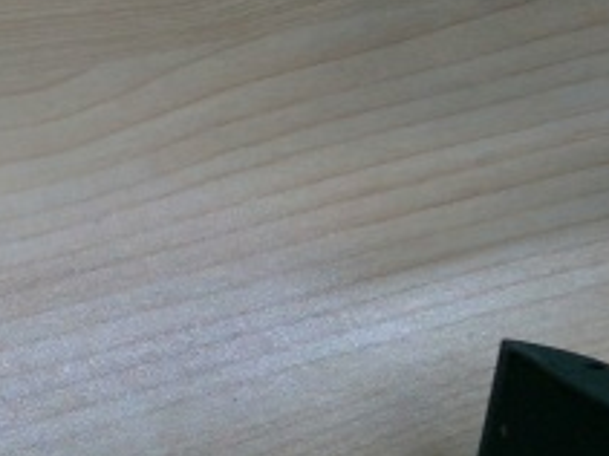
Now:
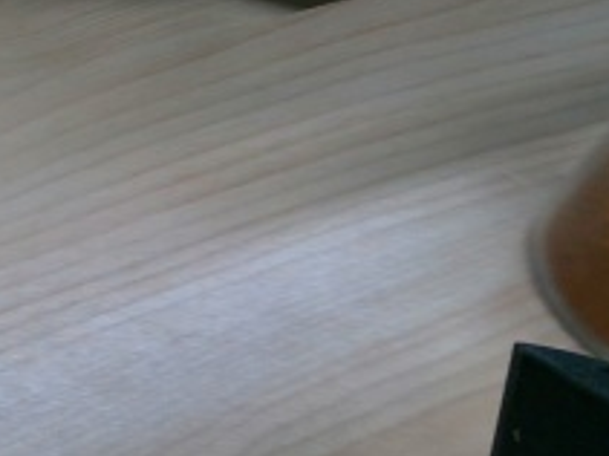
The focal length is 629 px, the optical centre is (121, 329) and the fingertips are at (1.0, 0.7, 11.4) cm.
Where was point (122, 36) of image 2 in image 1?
[297, 11]
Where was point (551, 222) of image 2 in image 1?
out of view
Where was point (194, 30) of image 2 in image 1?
[384, 10]
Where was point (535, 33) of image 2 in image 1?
out of view
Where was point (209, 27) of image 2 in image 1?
[402, 7]
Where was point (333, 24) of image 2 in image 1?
[557, 12]
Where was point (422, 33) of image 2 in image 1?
out of view
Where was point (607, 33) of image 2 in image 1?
out of view
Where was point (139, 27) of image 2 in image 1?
[318, 2]
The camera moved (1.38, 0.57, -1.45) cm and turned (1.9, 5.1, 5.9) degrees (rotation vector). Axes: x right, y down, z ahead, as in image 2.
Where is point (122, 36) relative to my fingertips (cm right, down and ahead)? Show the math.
Match in image 1: (297, 11)
Lens distortion: small
Corrected for the turn = (297, 11) rotated by (-1.9, -5.1, -5.9) degrees = (205, 29)
Parallax in x = 205 - 122 = 83 px
Pixels from centre = 205 - 121 = 84 px
Depth = (focal length × move right - pixels from centre × move ahead) / parallax = (629 × 1.38 - 84 × (-1.45)) / 83 = (868.02 - (-121.8)) / 83 = 989.82 / 83 = 11.9 cm
Right of the camera = (x - centre x) × depth / focal length = (122 - 121) × 11.9 / 629 = 0.0 cm
Down from the camera = (y - centre y) × depth / focal length = (36 - 329) × 11.9 / 629 = -5.5 cm
Offset = (right, down, depth) - fingertips = (0.0, -5.5, 11.9) - (1.0, 0.7, 11.4) = (-1.0, -6.2, 0.5) cm
Between the fingers? no
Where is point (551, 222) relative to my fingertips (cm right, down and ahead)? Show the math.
Match in image 1: out of view, so can't triangulate
Estimated depth ≈ 9.2 cm
Right of the camera = (x - centre x) × depth / focal length = (551 - 121) × 9.2 / 629 = 6.3 cm
Down from the camera = (y - centre y) × depth / focal length = (222 - 329) × 9.2 / 629 = -1.6 cm
Offset = (right, down, depth) - fingertips = (6.3, -1.6, 9.2) - (1.0, 0.7, 11.4) = (5.3, -2.3, -2.2) cm
Between the fingers? no
